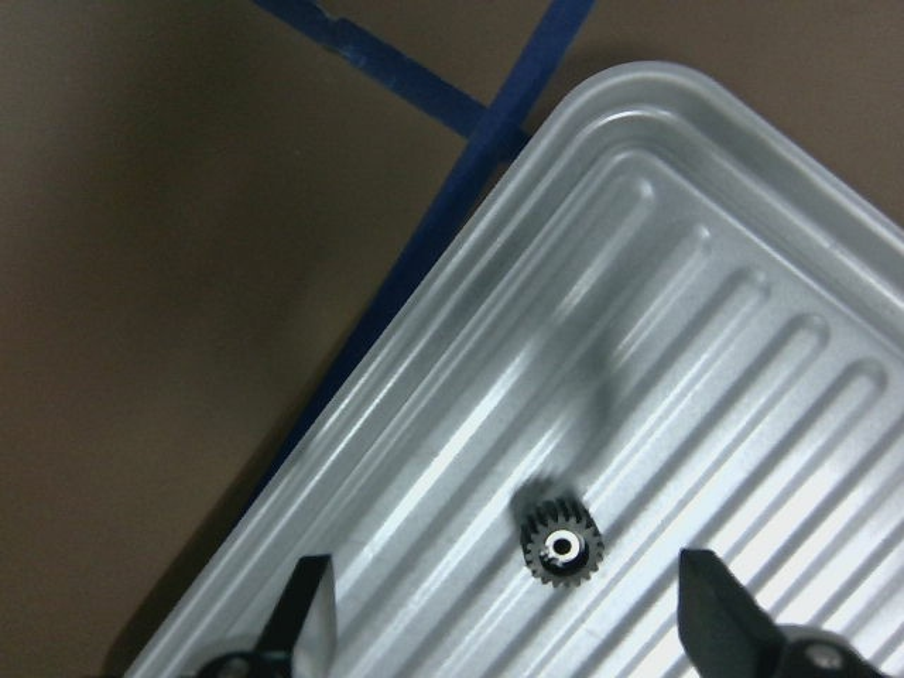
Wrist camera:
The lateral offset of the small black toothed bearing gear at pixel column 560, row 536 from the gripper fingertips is 1.6 centimetres right.
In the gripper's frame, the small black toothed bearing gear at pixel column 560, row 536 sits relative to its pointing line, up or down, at 0.5 centimetres up.
